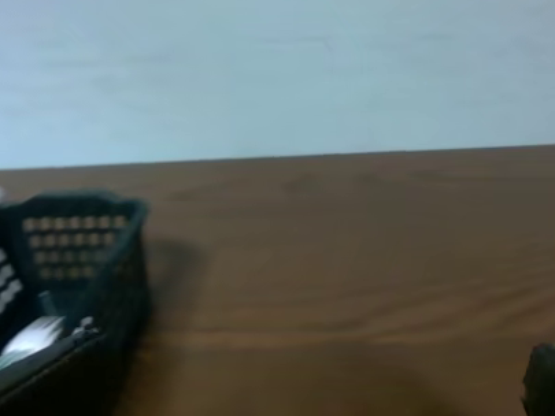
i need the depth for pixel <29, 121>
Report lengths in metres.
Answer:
0.610 m
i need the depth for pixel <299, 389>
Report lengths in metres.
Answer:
0.293 m
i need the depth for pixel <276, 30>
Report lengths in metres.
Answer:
0.537 m
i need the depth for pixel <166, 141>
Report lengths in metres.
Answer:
0.616 m
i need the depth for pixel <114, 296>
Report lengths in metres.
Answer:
0.301 m
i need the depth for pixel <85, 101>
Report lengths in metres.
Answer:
0.593 m
